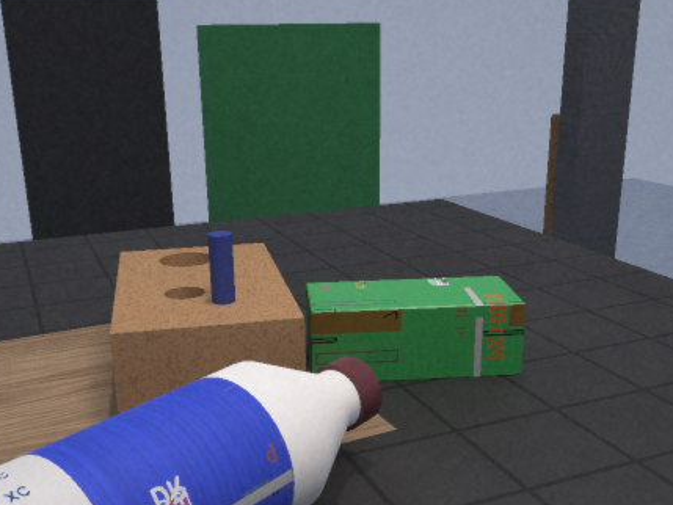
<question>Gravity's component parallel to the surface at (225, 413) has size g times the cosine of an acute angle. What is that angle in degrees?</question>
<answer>63</answer>
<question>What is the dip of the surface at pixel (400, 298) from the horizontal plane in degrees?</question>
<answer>0</answer>
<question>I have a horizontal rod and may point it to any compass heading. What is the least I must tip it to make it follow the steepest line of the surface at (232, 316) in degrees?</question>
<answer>2</answer>
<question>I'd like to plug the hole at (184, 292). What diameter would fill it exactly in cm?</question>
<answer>2.1</answer>
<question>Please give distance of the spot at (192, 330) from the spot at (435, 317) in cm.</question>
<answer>13.2</answer>
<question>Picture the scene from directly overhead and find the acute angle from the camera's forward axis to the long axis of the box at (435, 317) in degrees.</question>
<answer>85</answer>
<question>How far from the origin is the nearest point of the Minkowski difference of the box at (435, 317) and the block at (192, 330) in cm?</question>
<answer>1.0</answer>
